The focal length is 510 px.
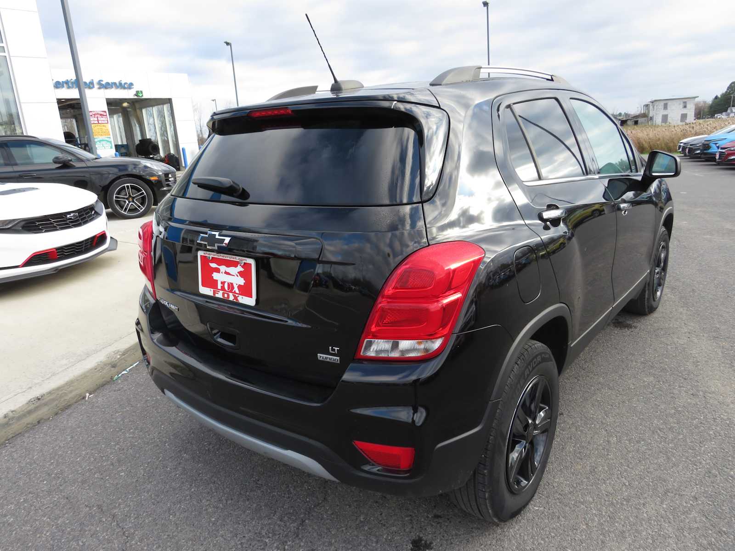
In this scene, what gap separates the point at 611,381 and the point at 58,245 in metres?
5.05

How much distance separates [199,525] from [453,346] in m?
1.39

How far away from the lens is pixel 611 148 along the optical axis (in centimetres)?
323

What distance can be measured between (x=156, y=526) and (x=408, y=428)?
1.29m

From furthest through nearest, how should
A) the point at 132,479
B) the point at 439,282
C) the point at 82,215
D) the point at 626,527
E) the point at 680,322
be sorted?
1. the point at 82,215
2. the point at 680,322
3. the point at 132,479
4. the point at 626,527
5. the point at 439,282

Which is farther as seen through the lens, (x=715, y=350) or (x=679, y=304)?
(x=679, y=304)

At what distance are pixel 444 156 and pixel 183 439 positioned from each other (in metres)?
2.06

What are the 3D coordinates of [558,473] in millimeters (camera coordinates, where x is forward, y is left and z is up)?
(2371, -896, -929)

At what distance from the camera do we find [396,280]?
5.31ft

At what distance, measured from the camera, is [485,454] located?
1.82 m

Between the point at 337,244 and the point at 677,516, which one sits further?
the point at 677,516

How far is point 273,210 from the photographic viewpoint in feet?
6.13

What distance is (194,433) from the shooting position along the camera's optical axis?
9.19 ft

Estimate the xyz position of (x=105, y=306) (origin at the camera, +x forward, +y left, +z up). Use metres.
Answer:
(4.53, 2.34, -0.28)

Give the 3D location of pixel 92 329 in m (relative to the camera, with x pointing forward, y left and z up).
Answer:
(4.04, 2.20, -0.43)

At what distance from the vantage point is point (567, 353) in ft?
7.91

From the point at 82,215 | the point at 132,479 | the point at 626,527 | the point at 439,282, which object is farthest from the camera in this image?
the point at 82,215

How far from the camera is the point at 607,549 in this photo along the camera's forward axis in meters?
1.92

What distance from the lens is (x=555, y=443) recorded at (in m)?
2.59

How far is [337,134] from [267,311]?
71cm

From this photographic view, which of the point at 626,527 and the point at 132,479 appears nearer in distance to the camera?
the point at 626,527

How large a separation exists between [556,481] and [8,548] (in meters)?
2.35

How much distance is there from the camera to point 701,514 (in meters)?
2.06
